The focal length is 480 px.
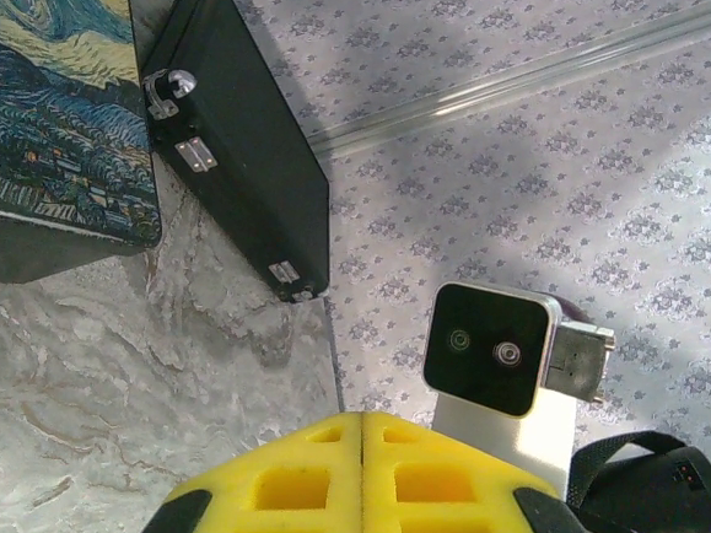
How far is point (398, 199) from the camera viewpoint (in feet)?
2.817

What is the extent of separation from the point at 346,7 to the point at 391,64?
5.46 inches

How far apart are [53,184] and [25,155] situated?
15 millimetres

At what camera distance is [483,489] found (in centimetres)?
6.4

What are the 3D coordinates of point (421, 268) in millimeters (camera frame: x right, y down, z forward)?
(111, 3, 810)

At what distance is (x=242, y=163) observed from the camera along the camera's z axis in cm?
42.2

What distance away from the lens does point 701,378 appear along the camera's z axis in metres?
0.647

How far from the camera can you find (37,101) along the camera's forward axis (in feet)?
0.628

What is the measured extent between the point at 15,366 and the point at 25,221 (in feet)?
0.372

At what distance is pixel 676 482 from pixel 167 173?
1.347 feet

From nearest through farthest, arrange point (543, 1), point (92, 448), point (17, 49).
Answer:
point (17, 49)
point (92, 448)
point (543, 1)

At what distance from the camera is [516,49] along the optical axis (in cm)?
77.9

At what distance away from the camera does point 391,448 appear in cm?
7.5

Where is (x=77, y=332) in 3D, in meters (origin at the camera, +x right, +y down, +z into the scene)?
(-0.168, 0.040, 0.289)

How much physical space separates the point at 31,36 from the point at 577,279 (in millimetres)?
721

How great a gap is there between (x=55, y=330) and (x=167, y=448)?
0.388 feet

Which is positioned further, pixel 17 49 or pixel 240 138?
pixel 240 138

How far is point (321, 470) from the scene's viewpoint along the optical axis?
0.070m

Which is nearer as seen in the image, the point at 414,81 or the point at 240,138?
the point at 240,138

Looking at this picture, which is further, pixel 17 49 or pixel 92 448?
pixel 92 448

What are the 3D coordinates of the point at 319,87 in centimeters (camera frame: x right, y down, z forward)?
(-5.9, -29.7, 79.2)

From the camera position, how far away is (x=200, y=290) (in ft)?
1.405

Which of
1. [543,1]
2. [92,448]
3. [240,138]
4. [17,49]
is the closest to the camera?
[17,49]
